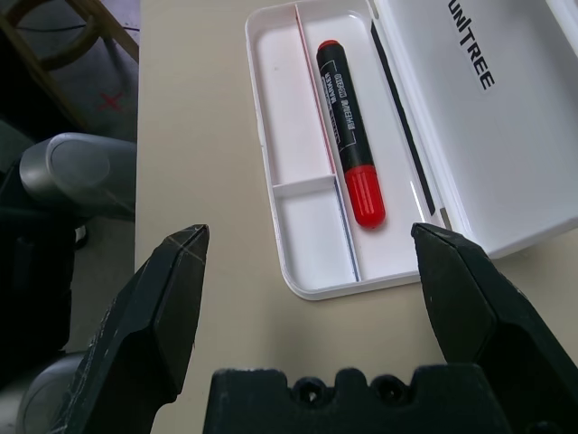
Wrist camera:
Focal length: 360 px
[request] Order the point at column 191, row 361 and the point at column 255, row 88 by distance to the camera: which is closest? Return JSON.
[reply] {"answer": "point at column 191, row 361"}
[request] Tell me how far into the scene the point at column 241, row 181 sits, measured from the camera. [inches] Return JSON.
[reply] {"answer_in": 8.6}
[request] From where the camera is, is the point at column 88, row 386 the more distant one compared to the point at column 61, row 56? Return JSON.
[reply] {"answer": false}
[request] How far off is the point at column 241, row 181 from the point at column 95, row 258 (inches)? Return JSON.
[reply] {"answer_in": 38.5}
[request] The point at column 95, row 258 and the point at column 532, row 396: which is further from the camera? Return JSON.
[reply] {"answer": "point at column 95, row 258"}
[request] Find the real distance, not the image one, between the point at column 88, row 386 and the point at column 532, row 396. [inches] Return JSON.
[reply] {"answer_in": 3.4}
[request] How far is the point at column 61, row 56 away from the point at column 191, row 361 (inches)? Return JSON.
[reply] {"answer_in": 45.2}
